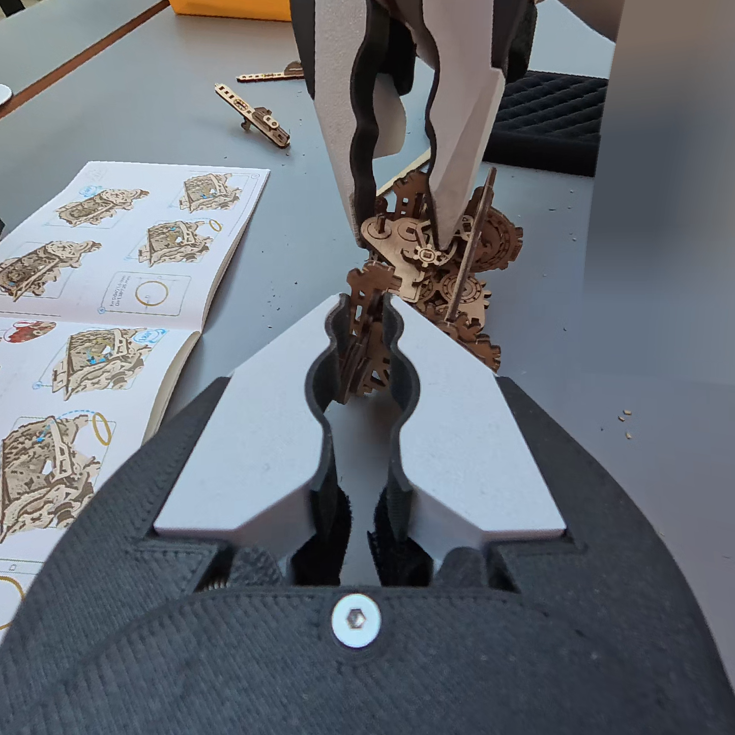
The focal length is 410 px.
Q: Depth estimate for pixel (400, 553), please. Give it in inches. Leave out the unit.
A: 6.3
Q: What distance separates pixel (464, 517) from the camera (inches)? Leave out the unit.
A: 2.7
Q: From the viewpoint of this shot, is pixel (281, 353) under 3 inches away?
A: No.
